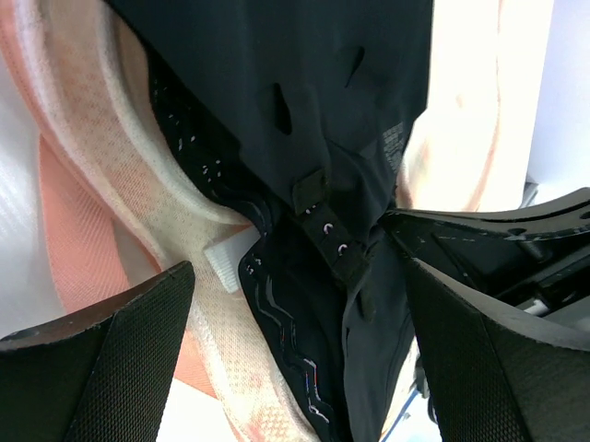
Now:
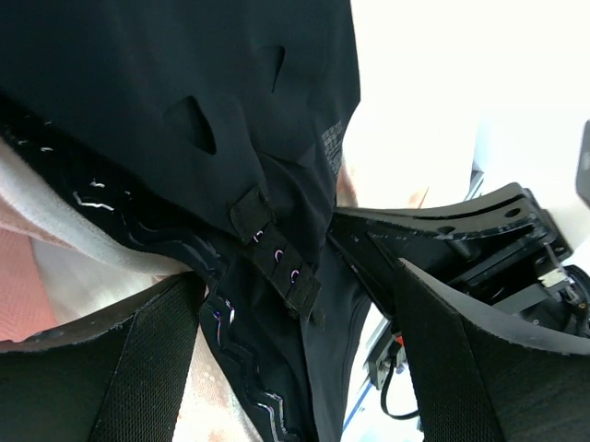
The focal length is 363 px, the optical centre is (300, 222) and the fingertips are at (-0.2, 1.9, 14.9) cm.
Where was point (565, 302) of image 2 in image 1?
out of view
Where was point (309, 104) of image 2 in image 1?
[377, 102]
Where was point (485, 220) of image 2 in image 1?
[558, 222]
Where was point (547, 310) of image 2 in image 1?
out of view
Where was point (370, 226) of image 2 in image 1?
[437, 228]
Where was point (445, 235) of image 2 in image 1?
[517, 236]
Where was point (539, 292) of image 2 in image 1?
out of view
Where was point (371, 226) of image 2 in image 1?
[438, 228]
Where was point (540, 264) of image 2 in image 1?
out of view
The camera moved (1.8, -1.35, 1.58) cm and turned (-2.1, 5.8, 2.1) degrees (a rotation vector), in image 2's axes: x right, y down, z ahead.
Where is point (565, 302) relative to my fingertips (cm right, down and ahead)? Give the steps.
In image 1: out of view, so can't triangulate
Estimated depth ~ 19.6 cm
Right of the camera ~ 14.6 cm
Down from the camera ~ 4.4 cm
From the fingertips = (right, down, depth) - fingertips = (14.6, 4.4, 19.6) - (-0.2, 1.9, 14.9) = (14.8, 2.5, 4.7) cm
Is that point where the fingertips would close? no
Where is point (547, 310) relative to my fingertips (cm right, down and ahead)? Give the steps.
In image 1: out of view, so can't triangulate
Estimated depth ~ 19.2 cm
Right of the camera ~ 13.3 cm
Down from the camera ~ 4.7 cm
From the fingertips = (right, down, depth) - fingertips = (13.3, 4.7, 19.2) - (-0.2, 1.9, 14.9) = (13.5, 2.8, 4.3) cm
Is that point where the fingertips would close? no
